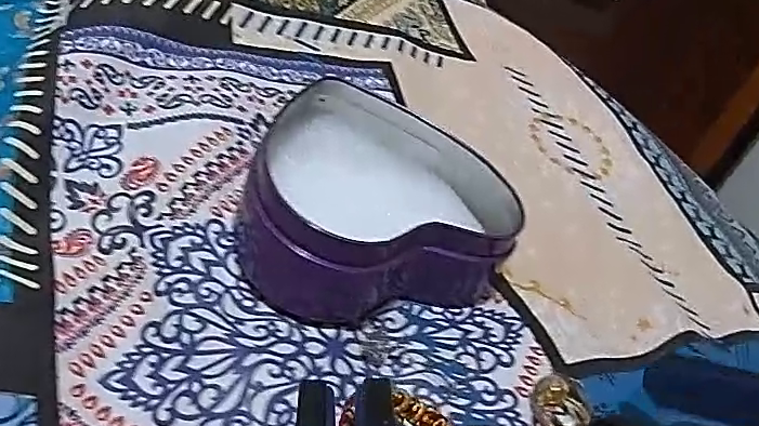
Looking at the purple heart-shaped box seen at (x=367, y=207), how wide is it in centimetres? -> The purple heart-shaped box seen at (x=367, y=207) measures 9.2 cm across.
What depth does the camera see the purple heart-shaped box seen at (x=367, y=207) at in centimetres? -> From the lens, the purple heart-shaped box seen at (x=367, y=207) is about 22.8 cm away.
